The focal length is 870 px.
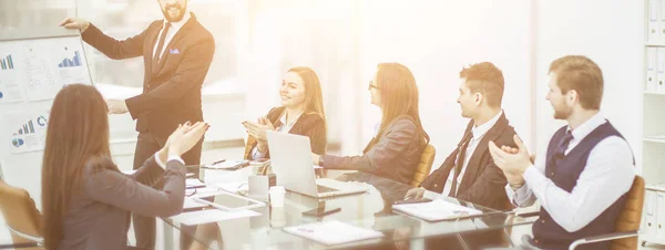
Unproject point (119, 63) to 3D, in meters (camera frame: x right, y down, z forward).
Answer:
(-1.50, -0.43, 6.09)

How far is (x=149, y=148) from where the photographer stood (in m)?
4.81

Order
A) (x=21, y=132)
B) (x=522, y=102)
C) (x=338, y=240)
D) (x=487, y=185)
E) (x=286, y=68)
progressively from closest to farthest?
(x=338, y=240)
(x=487, y=185)
(x=21, y=132)
(x=522, y=102)
(x=286, y=68)

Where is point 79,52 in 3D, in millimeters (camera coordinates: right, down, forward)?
(-1354, -388, 4629)

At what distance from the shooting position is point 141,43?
16.9 ft

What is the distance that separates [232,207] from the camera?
3379mm

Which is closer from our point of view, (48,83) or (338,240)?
(338,240)

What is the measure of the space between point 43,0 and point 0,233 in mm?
1594

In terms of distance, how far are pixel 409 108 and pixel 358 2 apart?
9.50ft

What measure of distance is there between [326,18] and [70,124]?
4.44 metres

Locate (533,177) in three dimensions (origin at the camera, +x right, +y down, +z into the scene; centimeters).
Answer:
(70, 18, 300)

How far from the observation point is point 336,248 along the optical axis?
2.69 metres

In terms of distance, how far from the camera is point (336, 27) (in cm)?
710

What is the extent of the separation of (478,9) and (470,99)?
87.9 inches

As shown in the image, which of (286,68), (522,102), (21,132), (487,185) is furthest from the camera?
(286,68)

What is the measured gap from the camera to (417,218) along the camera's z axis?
3080 millimetres

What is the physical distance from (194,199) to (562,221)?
1.47 metres

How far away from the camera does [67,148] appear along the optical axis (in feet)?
9.05

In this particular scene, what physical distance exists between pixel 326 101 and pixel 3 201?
417cm

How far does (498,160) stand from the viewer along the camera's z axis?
3121 mm

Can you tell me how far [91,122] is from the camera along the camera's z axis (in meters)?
2.76

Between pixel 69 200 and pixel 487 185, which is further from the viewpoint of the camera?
pixel 487 185

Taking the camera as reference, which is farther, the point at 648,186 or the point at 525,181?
the point at 648,186
